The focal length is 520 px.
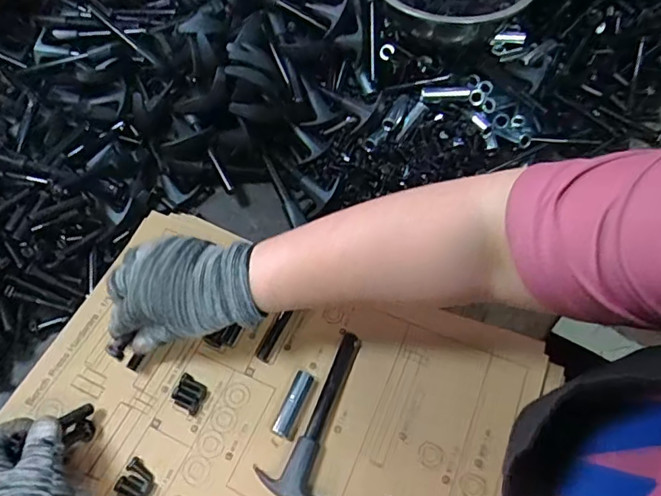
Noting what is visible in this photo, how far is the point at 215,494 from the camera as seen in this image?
376 millimetres

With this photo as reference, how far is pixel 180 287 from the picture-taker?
1.206ft

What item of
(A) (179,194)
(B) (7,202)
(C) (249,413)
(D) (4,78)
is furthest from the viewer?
(D) (4,78)

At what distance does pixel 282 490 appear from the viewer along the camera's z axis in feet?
1.189

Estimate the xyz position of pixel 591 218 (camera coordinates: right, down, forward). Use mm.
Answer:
(132, -15, 266)

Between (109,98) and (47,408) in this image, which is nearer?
(47,408)

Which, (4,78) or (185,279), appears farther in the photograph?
(4,78)

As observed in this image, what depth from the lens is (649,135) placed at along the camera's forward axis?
567 millimetres

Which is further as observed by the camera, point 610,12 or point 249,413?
point 610,12

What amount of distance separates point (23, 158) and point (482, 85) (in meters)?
0.474

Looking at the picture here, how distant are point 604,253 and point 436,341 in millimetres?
195

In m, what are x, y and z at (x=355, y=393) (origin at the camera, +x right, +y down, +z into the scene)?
(0.019, 0.113, 0.411)

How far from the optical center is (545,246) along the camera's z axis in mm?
279

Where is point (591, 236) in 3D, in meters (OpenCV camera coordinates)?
(0.129, -0.006, 0.262)

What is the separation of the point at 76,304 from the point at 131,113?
21.4cm

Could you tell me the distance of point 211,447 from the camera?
0.394m

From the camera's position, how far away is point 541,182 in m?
0.301

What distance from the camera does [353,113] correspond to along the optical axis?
1.803 feet

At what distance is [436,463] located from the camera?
1.255 ft

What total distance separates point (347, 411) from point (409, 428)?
0.156 feet

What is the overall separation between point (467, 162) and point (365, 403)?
0.907 feet

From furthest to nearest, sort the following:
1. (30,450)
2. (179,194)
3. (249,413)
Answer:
(179,194), (249,413), (30,450)

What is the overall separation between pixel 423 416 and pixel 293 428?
0.099m
